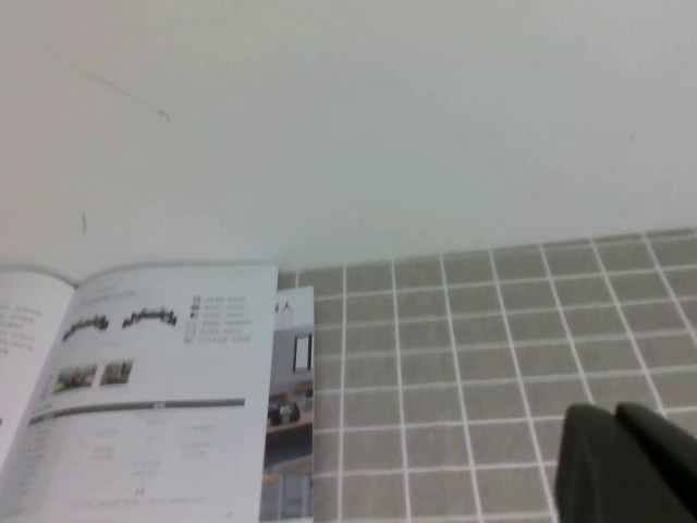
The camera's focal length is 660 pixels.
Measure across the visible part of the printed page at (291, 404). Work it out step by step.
Real span ≈ 3.7 cm
Endpoints: (268, 404), (313, 405)
Span in pixels = √((313 - 268)² + (405 - 404)²) = 45 px
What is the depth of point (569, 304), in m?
0.594
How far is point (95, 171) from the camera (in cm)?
58.1
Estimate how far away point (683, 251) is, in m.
0.627
